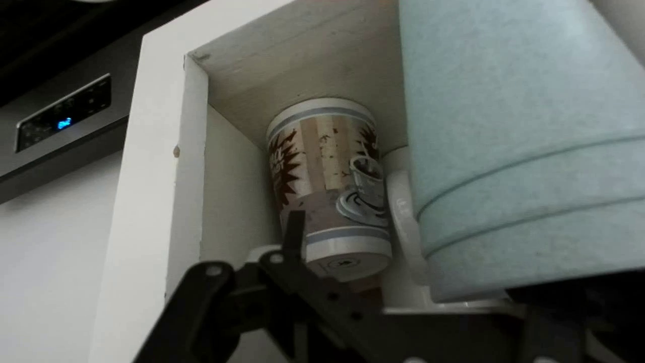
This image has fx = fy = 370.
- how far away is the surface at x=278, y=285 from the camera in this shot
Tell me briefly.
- The distance between the lens and the surface at x=278, y=285 is 105 millimeters.
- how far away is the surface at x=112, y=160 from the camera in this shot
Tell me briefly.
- The distance between the lens and the surface at x=112, y=160 is 750 millimeters.
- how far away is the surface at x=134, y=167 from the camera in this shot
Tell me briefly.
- The distance between the lens and the surface at x=134, y=167 is 192 millimeters.
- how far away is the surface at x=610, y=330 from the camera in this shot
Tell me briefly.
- The distance between the lens and the surface at x=610, y=330 is 114 millimeters.
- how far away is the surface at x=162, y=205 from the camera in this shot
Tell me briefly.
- The distance between the lens and the surface at x=162, y=205 is 173 millimeters.
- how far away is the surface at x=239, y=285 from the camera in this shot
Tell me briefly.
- The distance between the lens and the surface at x=239, y=285 is 112 millimeters.
